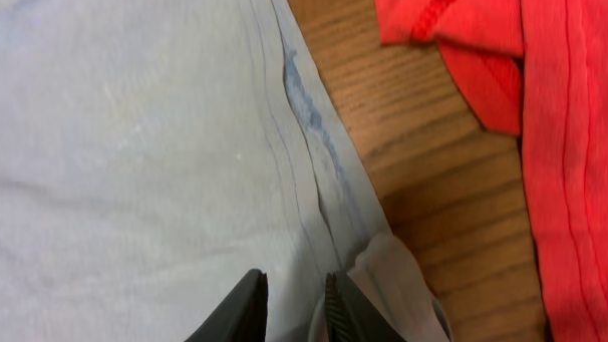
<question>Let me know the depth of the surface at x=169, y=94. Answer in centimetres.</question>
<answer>Around 15.2 cm.</answer>
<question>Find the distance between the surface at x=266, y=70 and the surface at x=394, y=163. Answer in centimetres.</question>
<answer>Around 6.9 cm.</answer>
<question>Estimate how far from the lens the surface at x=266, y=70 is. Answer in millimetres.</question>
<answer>Around 144 mm.</answer>
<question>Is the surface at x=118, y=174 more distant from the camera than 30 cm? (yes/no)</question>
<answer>No.</answer>
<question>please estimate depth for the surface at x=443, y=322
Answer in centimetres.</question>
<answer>Around 12.6 cm.</answer>
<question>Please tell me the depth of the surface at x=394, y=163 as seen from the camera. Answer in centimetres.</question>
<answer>Around 13.2 cm.</answer>
